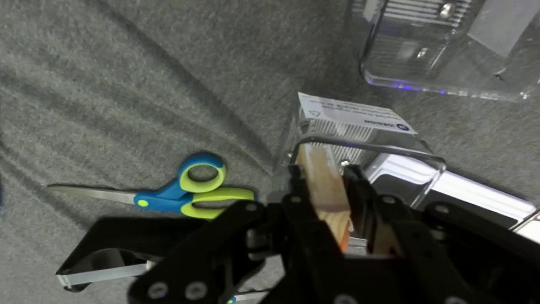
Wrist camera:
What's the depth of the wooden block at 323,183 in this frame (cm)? 16.2
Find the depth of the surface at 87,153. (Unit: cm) 28.2
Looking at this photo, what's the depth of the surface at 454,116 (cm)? 26.7
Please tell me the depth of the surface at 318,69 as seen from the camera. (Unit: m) 0.234
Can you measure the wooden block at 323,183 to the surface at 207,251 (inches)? 3.3
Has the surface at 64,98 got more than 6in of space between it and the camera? Yes
